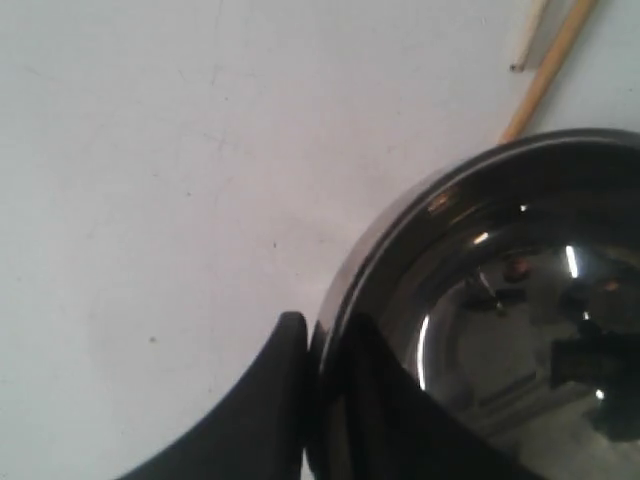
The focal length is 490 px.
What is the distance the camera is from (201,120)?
0.148m

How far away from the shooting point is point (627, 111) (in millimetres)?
169

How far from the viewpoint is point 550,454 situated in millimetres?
131

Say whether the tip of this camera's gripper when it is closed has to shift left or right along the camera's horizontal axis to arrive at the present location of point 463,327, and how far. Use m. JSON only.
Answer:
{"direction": "right", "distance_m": 0.038}

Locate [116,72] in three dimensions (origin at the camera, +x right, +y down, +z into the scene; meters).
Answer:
(-0.059, -0.042, 0.145)

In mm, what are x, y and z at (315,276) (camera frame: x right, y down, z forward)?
(-1, 18, 154)

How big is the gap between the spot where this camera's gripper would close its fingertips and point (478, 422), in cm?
4.8

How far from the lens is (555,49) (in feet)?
0.534

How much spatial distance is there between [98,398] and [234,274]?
0.173 feet

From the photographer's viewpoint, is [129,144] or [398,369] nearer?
[398,369]

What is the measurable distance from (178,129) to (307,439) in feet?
0.308

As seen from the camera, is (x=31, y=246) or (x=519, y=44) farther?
(x=519, y=44)

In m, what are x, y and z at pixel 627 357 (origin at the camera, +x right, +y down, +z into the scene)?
(0.081, 0.037, 0.130)

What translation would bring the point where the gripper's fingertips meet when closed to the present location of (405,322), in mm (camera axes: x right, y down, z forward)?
(22, -4, 13)

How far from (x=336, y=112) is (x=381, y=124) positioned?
15 millimetres

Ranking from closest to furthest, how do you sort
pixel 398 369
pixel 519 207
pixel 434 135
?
pixel 398 369
pixel 519 207
pixel 434 135

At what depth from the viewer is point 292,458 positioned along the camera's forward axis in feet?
0.274

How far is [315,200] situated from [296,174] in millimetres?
10

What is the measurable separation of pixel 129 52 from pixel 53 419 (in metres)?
0.109

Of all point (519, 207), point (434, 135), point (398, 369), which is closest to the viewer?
point (398, 369)

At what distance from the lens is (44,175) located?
0.467 feet

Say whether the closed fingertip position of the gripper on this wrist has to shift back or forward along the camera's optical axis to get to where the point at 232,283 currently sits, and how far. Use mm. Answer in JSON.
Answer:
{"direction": "forward", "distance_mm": 31}

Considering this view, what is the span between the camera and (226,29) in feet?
0.488

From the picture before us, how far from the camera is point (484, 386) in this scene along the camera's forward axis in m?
0.133

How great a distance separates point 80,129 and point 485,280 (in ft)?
0.401

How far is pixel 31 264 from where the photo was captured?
0.142 metres

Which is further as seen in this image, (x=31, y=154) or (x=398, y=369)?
(x=31, y=154)
